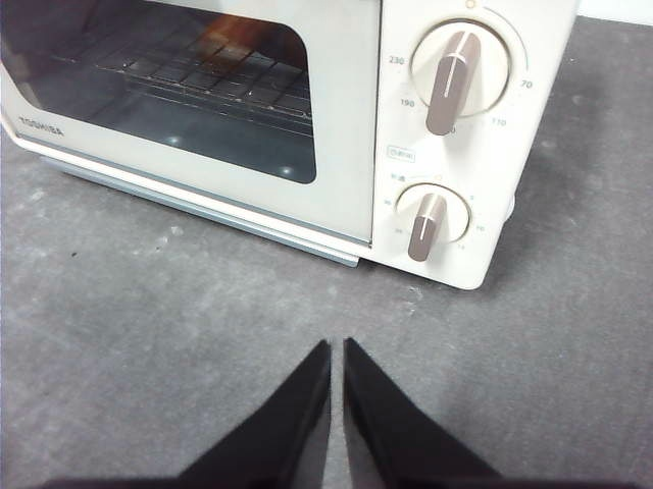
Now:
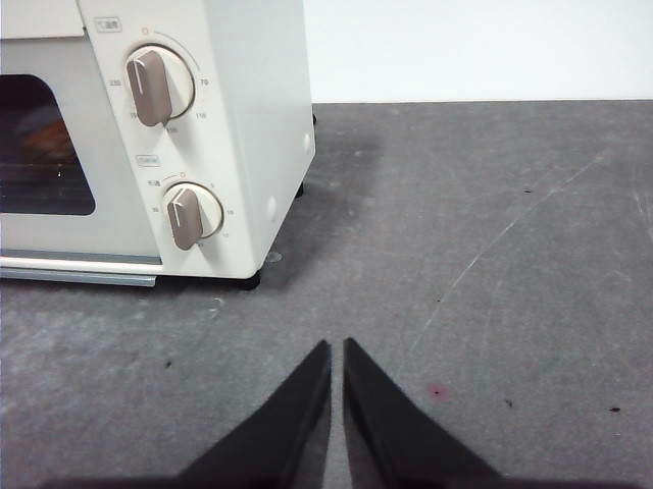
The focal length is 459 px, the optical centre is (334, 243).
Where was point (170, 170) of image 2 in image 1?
[425, 170]
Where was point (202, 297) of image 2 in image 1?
[398, 283]
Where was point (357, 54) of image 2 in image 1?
out of view
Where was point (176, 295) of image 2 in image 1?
[368, 272]
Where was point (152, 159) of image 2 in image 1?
[407, 153]
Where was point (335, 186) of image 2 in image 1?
[548, 148]
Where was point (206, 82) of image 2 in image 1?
[529, 85]
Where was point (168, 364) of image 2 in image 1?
hidden
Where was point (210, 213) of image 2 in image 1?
[454, 222]
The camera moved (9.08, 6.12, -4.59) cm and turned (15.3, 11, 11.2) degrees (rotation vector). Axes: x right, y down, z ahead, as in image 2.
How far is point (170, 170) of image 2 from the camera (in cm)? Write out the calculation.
In image 1: (425, 170)
Lens distortion: small
Corrected for the turn = (425, 170) rotated by (-15.3, -11, -11.2) degrees = (332, 286)
Shift in x = 332 - 170 = 162 px
Pixels from centre = 332 - 334 = -2 px
Depth = (focal length · move right - pixels from centre · move ahead) / shift = (459 · 9.08 - (-2) · (-4.59)) / 162 = (4167.72 - 9.18) / 162 = 4158.54 / 162 = 25.7 cm
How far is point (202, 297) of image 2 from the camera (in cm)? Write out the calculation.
In image 1: (398, 283)
Lens distortion: small
Corrected for the turn = (398, 283) rotated by (-15.3, -11, -11.2) degrees = (330, 406)
Shift in x = 330 - 202 = 128 px
Pixels from centre = 330 - 334 = -4 px
Depth = (focal length · move right - pixels from centre · move ahead) / shift = (459 · 9.08 - (-4) · (-4.59)) / 128 = (4167.72 - 18.36) / 128 = 4149.36 / 128 = 32.4 cm
